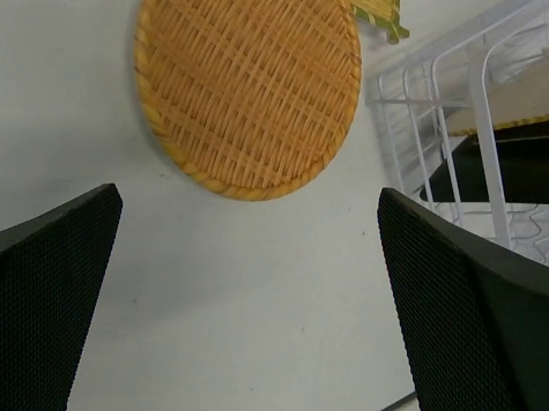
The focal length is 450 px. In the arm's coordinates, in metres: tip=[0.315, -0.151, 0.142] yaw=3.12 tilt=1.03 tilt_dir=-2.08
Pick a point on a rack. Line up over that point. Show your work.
Rack: pixel (482, 53)
Going straight down, the gripper lands at: (111, 166)
Error right in the picture ≈ 0.191 m
Error up in the picture ≈ 0.071 m
Picture right, in the arm's axes = (cos(yaw), sin(yaw)) = (cos(3.12), sin(3.12)) = (-1.000, 0.022)
Picture up, in the arm's axes = (-sin(yaw), cos(yaw)) = (-0.022, -1.000)
Move = error right × picture right + error up × picture up = 0.191 × (-1.000, 0.022) + 0.071 × (-0.022, -1.000) = (-0.193, -0.067) m
Goal = tip + move = (0.315, -0.151) + (-0.193, -0.067) = (0.122, -0.218) m
Length of the move = √((-0.193)² + (-0.067)²) = 0.204 m
Already lined up (within 0.02 m)? 0.204 ≥ 0.02, so no
